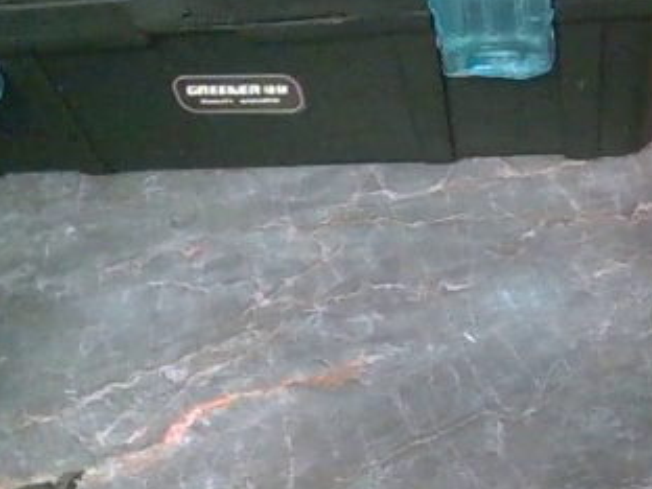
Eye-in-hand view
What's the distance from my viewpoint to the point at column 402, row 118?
About 36.9 centimetres
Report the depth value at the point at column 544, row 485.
About 27.8 centimetres
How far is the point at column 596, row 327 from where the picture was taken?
About 31.5 centimetres
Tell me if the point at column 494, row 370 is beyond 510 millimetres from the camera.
No
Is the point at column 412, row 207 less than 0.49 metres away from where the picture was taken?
Yes
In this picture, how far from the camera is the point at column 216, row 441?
About 32.3 centimetres
